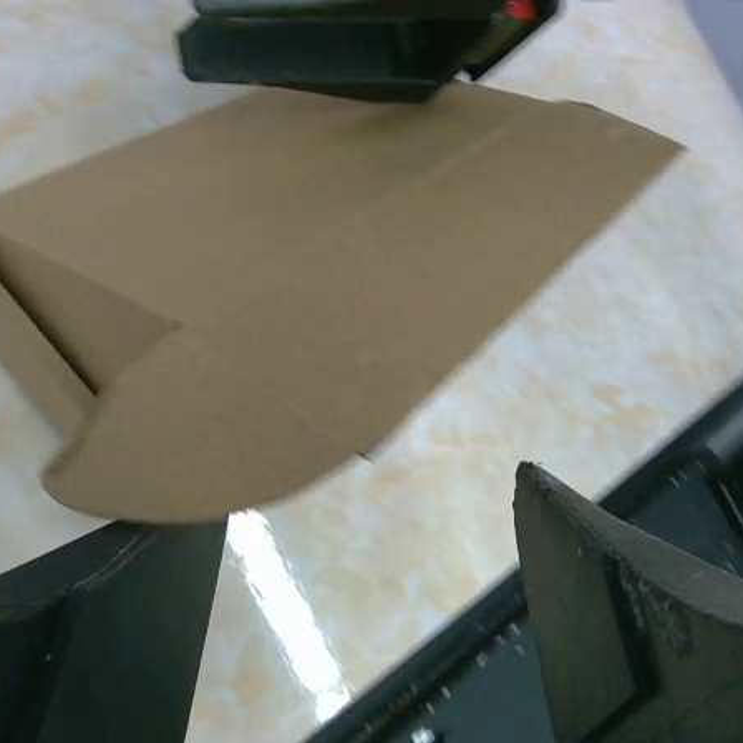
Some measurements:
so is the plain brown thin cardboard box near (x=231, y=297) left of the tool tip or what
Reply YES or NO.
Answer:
YES
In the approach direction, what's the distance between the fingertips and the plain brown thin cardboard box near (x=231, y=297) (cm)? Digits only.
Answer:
2.5
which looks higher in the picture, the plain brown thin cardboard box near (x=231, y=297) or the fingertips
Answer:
the plain brown thin cardboard box near (x=231, y=297)
